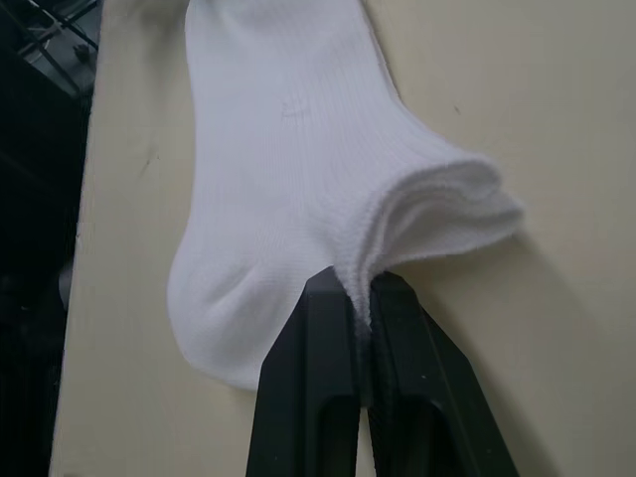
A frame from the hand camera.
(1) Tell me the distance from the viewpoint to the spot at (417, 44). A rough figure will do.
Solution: Roughly 0.15 metres
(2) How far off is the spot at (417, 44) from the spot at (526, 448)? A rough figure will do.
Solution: Roughly 0.14 metres
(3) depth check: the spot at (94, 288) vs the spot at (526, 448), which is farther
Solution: The spot at (94, 288)
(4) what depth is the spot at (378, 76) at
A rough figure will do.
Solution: Roughly 0.14 metres
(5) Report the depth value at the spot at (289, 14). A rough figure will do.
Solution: Roughly 0.17 metres
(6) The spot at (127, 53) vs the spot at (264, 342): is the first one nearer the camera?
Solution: No
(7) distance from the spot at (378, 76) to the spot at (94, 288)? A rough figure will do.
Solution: Roughly 0.15 metres
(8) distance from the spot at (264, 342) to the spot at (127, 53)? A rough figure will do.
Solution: Roughly 0.23 metres
